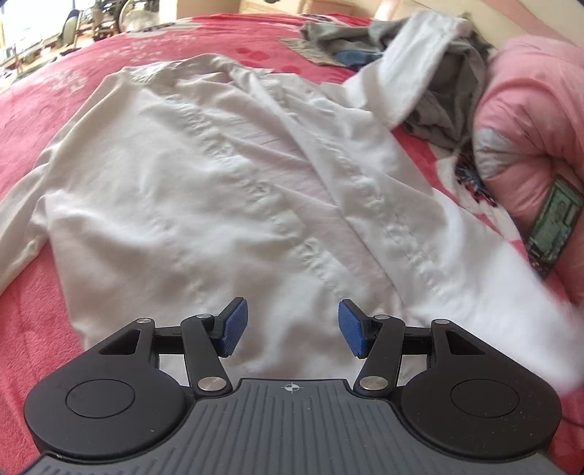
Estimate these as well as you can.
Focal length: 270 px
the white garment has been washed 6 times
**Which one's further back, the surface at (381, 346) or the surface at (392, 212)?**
the surface at (392, 212)

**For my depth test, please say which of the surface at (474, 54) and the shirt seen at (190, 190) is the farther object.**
the surface at (474, 54)

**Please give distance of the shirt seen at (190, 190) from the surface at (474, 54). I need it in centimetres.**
I'd say 50.5 cm.

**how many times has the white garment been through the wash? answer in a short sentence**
it's been washed 6 times.

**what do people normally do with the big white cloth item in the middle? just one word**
wear

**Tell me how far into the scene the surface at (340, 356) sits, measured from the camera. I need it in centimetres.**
I'd estimate 18.0 cm.

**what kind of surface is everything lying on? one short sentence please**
it's all lying on a reddish-pink fabric cover.

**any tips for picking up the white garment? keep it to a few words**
pinch a fold and lift gently

